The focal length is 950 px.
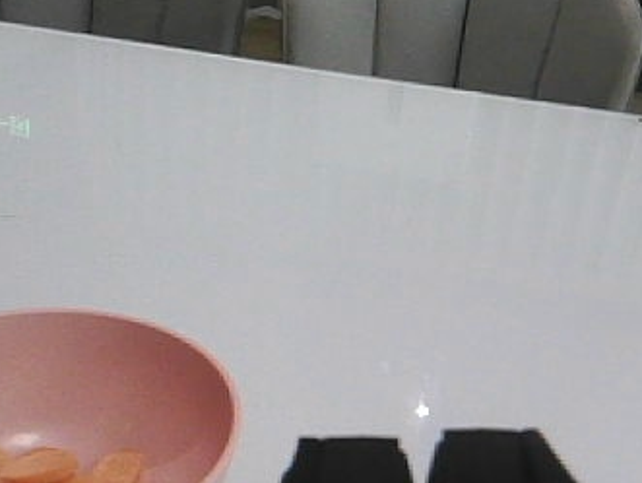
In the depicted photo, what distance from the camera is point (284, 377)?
457 mm

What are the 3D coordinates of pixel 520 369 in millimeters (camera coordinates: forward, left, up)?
(483, -102, -66)

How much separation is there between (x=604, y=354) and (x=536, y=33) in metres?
0.865

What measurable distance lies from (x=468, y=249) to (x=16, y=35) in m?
0.520

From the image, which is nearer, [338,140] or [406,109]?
[338,140]

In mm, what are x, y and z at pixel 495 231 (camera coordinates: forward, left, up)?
(630, -116, 6)

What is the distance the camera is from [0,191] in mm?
613

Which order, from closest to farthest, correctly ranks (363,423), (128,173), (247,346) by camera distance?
(363,423) → (247,346) → (128,173)

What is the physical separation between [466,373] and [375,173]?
0.836ft

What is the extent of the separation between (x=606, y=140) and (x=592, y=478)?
0.467m

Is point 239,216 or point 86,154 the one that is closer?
point 239,216

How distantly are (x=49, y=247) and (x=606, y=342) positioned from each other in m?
0.315

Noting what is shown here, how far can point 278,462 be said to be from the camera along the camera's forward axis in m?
0.402

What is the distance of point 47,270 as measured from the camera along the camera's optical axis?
0.529 metres

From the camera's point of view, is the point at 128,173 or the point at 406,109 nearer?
the point at 128,173

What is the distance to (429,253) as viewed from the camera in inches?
23.26

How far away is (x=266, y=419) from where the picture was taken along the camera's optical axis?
0.427 metres

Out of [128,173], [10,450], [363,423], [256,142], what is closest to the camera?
[10,450]

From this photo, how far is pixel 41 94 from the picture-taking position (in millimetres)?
777

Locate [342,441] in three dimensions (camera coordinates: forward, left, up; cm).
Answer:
(12.0, -0.3, -2.5)

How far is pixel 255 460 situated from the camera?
0.402 m

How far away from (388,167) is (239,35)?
65.4 cm

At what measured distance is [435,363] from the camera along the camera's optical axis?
1.573 ft
